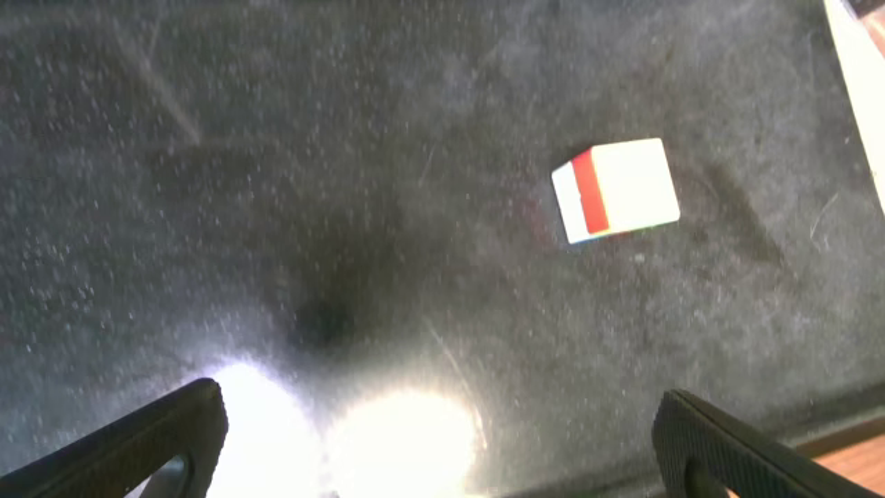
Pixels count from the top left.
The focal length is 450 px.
How much is the width of the cube? (in inches)

2.8 inches.

distance camera the mat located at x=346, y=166
(in inches)

11.0 inches.

how far away is the cube from the camera in this shot
(in inches)

10.7 inches.

